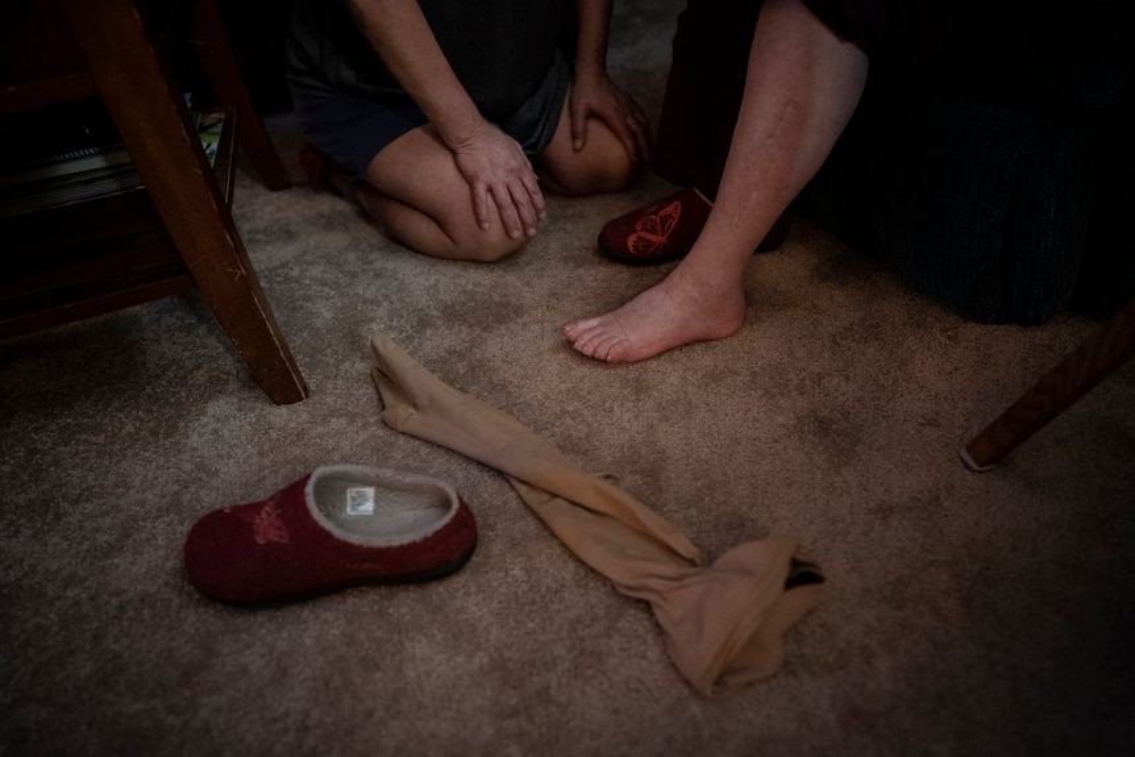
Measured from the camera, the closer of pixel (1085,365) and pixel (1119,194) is pixel (1085,365).
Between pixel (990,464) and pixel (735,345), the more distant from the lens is pixel (735,345).
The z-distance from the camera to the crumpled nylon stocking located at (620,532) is 72.5 centimeters.
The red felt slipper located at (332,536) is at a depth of 67.9 centimeters.
